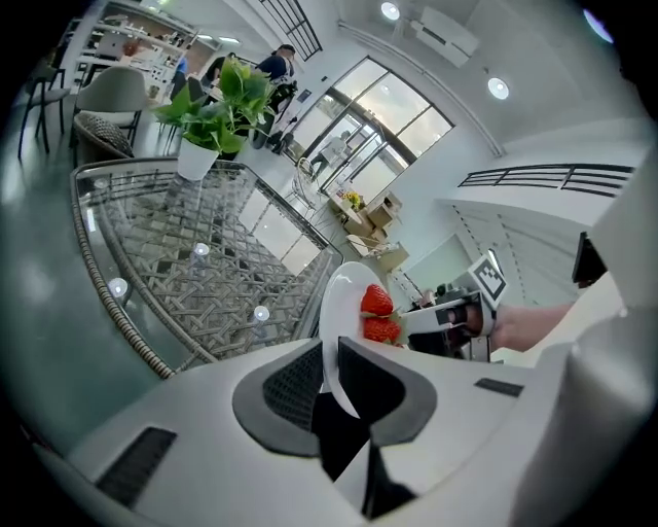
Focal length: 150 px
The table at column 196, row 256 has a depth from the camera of 22.5 cm.
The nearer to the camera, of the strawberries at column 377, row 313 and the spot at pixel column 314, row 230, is the strawberries at column 377, row 313.
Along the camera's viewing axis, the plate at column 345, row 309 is 13.3 cm out.
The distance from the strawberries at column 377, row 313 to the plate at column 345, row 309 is 3.7 cm.
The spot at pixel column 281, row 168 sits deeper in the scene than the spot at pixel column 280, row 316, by 307.1 cm.
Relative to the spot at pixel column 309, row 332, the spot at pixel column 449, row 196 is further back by 303.1 cm.
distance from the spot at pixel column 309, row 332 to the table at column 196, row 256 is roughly 26.0 cm
